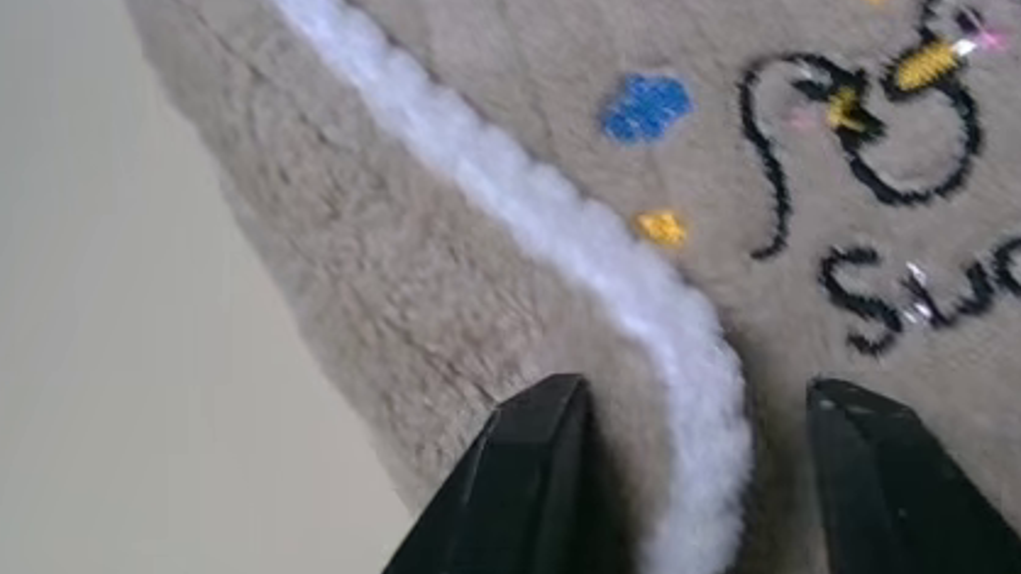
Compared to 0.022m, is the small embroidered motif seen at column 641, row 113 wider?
no
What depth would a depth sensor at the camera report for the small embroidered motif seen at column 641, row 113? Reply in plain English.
The distance from the camera to the small embroidered motif seen at column 641, row 113 is 0.125m.
